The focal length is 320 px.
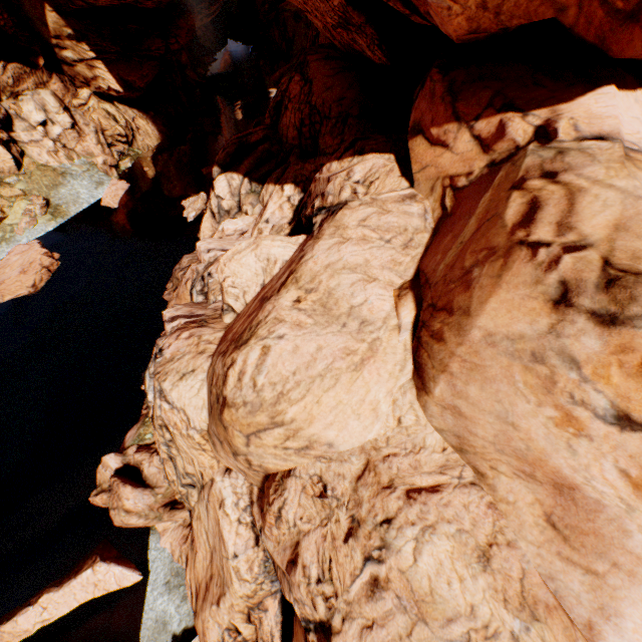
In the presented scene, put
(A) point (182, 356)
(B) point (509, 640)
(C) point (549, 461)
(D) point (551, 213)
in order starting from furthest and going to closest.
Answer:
(A) point (182, 356)
(D) point (551, 213)
(C) point (549, 461)
(B) point (509, 640)

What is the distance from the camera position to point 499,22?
639cm

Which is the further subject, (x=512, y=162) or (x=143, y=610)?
(x=143, y=610)

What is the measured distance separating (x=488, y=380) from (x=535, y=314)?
1.17 meters

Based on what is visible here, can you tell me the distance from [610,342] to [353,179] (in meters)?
7.06

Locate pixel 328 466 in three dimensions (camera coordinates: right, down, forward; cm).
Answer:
(13, 259, 569)

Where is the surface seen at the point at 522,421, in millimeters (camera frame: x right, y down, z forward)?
(2917, 1462, 4656)

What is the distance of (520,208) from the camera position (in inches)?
204

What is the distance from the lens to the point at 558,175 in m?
5.29

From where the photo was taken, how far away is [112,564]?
35.7ft

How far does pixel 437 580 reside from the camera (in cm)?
424

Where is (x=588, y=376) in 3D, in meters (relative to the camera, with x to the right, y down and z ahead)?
(3.37, 0.70, 4.05)

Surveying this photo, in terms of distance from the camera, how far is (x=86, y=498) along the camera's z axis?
41.3ft

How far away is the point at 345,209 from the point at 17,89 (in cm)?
3103

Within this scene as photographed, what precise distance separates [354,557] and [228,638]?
645 cm

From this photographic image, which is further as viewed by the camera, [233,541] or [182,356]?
[182,356]

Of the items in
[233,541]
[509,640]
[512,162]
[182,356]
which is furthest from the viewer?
[182,356]

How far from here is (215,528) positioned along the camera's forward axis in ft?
27.1

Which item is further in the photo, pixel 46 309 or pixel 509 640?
pixel 46 309

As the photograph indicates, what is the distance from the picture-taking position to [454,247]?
6.07 meters

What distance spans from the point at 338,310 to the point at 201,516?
25.8ft

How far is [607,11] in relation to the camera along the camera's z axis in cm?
545

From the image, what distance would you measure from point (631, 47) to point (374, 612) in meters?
10.2
